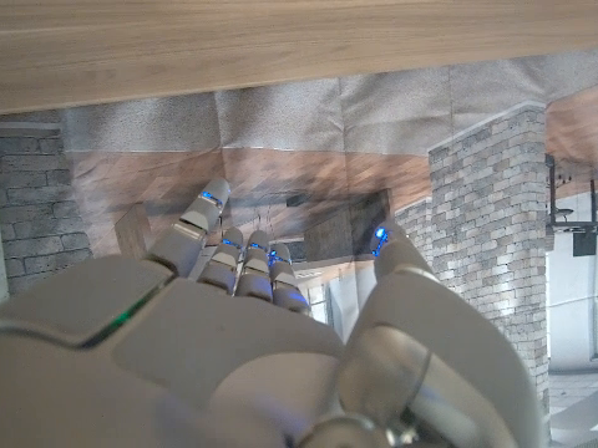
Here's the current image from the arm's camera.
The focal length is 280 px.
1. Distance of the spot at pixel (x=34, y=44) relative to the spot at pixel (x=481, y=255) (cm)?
74.5 cm
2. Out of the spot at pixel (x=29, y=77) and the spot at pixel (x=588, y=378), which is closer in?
the spot at pixel (x=29, y=77)
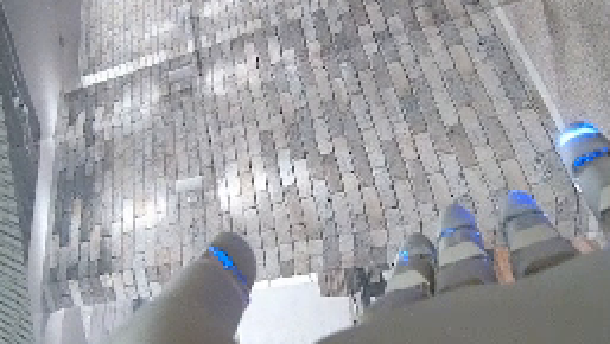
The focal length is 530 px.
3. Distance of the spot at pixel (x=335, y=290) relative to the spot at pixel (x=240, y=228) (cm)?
13.7 cm
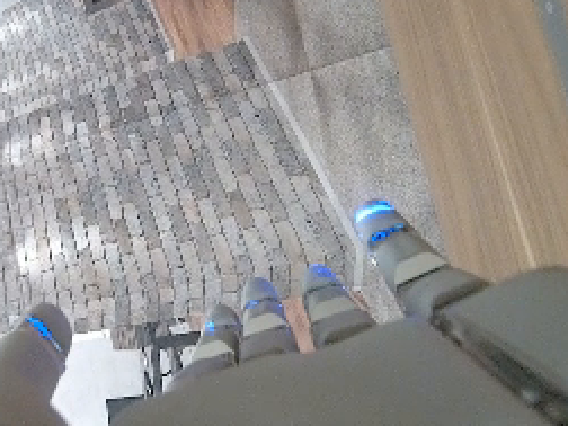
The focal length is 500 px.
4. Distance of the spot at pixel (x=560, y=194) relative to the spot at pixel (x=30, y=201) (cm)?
53.9 cm
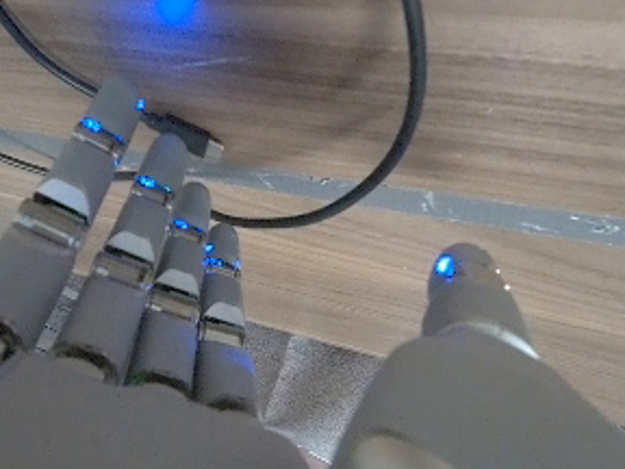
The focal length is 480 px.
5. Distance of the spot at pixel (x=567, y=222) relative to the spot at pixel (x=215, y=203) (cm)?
15.9 cm
